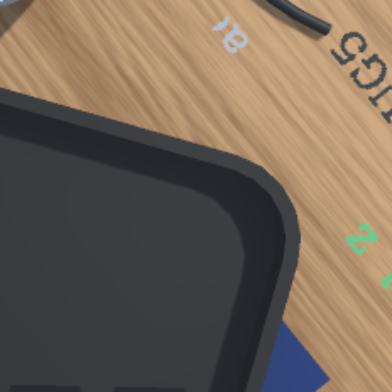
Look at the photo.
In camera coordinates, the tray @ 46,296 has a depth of 361 mm.
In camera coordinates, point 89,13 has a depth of 361 mm.
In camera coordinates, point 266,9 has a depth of 370 mm.
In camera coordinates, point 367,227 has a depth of 379 mm.
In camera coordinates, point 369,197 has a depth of 378 mm.
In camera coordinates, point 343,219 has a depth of 377 mm.
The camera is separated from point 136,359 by 367 mm.
